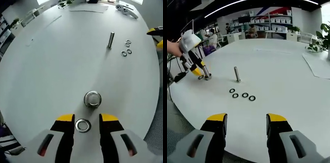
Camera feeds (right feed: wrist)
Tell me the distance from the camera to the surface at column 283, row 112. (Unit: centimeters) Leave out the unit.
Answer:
17.1
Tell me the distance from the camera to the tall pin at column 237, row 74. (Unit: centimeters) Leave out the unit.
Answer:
26.4
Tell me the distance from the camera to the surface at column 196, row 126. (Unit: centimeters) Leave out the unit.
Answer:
15.4
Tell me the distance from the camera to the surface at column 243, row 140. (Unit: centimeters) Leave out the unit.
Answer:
13.1
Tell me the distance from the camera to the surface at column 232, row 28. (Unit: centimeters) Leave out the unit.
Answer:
449.7
